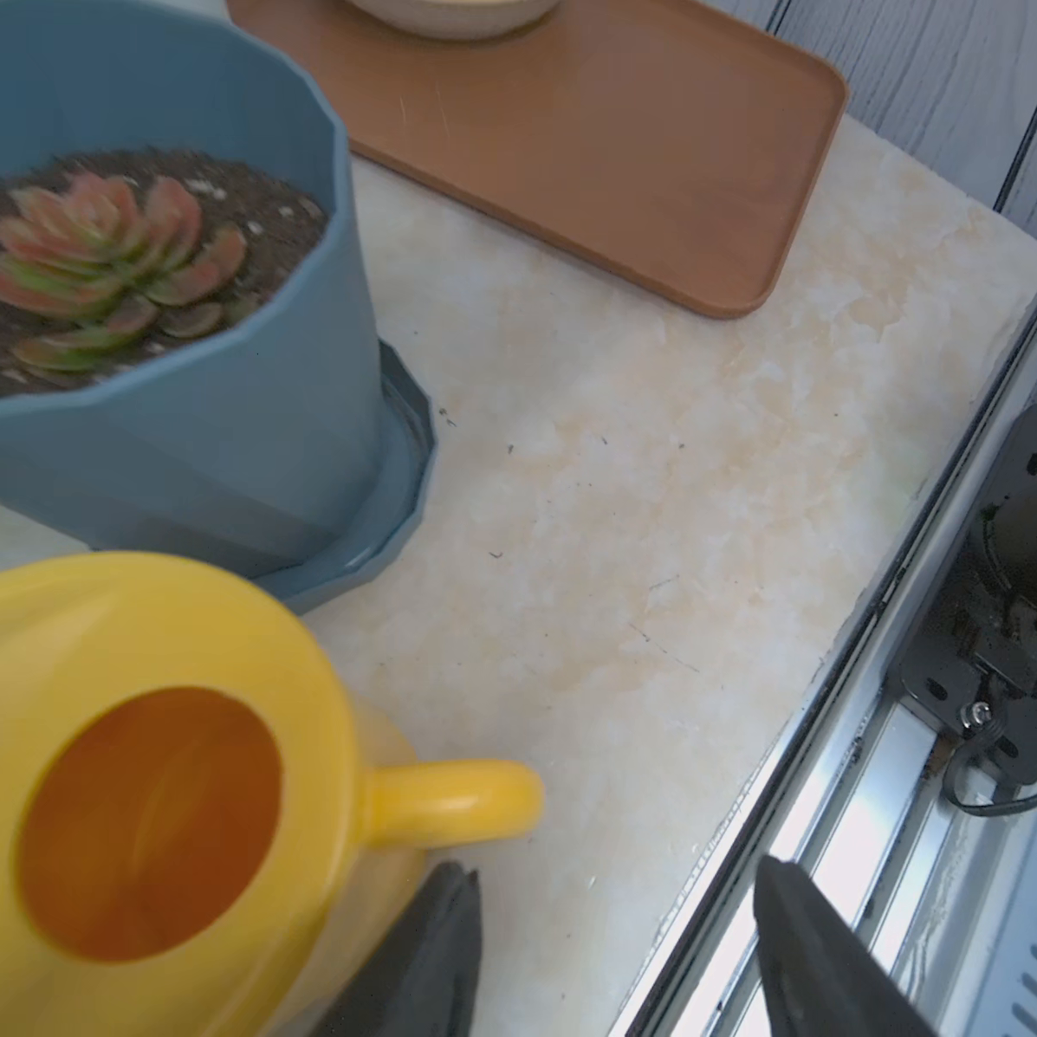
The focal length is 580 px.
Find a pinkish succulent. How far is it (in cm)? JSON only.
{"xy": [98, 259], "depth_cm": 15.0}
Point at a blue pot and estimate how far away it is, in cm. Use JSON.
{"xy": [213, 457], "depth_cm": 14.6}
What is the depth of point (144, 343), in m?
0.155
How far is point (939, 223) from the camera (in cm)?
40.6
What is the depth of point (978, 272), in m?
0.392
